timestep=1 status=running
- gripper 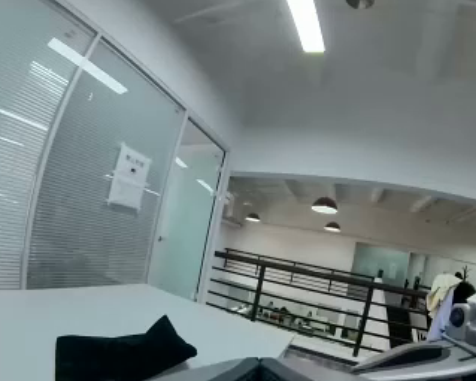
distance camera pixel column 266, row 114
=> approximately 3.20 m
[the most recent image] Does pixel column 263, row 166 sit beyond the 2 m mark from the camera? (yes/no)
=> yes
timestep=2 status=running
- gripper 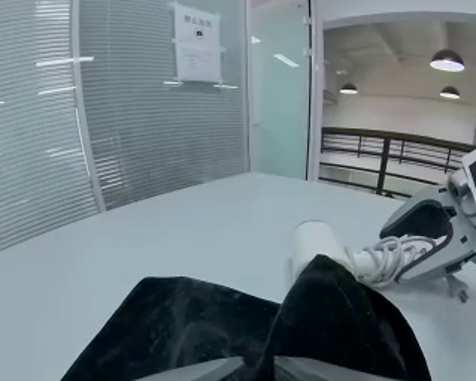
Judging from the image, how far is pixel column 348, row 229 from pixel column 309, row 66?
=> approximately 2.23 m
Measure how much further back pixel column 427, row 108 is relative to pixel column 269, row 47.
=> approximately 1.67 m
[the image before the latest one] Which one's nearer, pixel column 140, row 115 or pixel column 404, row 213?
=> pixel column 140, row 115
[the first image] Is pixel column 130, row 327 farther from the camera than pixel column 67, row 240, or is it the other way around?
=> pixel column 67, row 240
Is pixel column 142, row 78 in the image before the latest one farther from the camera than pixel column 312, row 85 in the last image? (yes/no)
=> no
